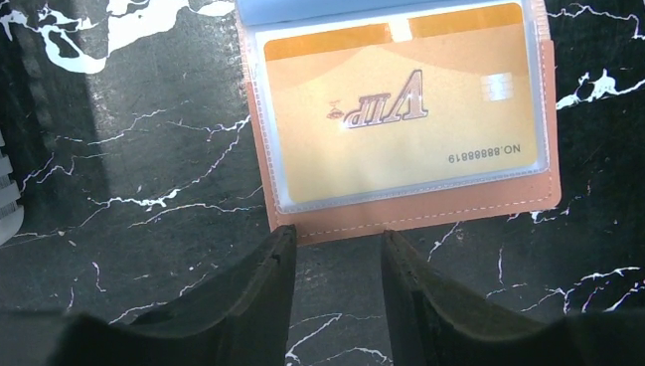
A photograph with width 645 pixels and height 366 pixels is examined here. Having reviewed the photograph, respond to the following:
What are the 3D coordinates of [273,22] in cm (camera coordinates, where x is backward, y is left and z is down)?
(-14.1, 1.6, -5.2)

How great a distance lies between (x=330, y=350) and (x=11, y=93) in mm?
157

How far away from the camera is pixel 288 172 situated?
145 millimetres

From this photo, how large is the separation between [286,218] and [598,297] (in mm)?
143

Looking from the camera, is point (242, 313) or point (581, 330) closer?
point (581, 330)

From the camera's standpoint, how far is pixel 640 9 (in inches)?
5.88

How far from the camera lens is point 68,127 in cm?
15.9

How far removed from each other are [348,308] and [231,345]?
0.12 meters

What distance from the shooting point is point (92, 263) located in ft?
0.57

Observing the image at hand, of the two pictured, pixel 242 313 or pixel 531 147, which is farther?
pixel 531 147

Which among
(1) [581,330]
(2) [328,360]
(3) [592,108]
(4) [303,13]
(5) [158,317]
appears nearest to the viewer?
(1) [581,330]

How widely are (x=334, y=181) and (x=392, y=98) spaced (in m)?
0.03

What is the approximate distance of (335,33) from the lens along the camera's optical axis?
13.9 centimetres

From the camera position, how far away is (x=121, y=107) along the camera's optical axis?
0.16 m

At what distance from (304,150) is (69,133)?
8.8 centimetres

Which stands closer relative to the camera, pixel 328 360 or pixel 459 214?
pixel 459 214

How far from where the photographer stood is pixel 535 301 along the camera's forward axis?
18.2 cm

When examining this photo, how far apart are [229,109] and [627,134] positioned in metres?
0.15

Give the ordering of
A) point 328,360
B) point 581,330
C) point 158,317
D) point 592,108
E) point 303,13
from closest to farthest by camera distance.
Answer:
point 581,330 → point 158,317 → point 303,13 → point 592,108 → point 328,360

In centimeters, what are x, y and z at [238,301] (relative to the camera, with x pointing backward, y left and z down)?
(-8.4, 1.6, 2.3)

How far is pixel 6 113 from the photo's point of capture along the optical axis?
157 mm

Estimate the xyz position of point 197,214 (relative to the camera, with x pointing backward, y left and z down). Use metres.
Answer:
(-0.169, 0.048, 0.012)

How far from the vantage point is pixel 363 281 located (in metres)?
0.18
